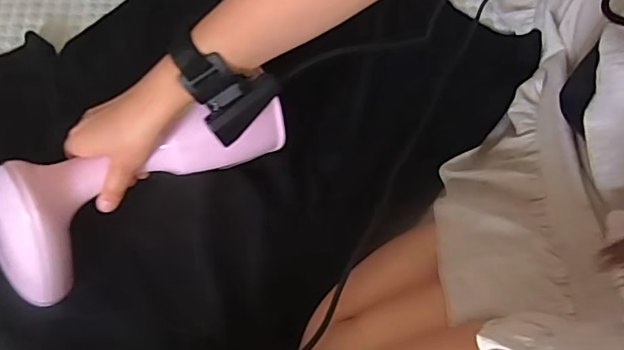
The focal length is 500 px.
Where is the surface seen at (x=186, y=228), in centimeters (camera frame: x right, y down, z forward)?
(-11.7, 5.0, 46.4)

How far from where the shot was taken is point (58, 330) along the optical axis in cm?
44.4

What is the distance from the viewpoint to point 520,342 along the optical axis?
296 millimetres

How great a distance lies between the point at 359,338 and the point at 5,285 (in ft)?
1.074

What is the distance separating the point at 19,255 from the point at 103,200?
83 millimetres

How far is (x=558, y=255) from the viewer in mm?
395

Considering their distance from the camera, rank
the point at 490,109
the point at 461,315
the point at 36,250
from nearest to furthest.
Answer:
the point at 461,315
the point at 36,250
the point at 490,109

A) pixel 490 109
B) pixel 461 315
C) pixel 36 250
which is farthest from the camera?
pixel 490 109

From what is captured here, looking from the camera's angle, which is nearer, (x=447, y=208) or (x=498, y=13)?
(x=447, y=208)

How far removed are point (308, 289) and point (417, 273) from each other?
105 millimetres

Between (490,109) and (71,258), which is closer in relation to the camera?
(71,258)

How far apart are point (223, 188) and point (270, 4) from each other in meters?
0.191

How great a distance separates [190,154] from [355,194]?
0.164m

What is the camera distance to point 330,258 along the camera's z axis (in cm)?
47.3

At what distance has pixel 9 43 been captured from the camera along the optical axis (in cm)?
58.1

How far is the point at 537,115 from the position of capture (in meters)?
0.528

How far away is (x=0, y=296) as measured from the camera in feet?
1.475

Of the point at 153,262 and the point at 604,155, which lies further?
the point at 153,262

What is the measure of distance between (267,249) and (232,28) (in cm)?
20.9

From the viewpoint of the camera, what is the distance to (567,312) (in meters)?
0.366

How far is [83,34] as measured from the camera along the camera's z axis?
58.0 cm

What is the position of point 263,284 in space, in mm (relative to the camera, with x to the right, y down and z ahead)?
(-45, 101, 462)

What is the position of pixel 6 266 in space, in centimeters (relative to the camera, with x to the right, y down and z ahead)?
(-26.9, 8.0, 43.4)
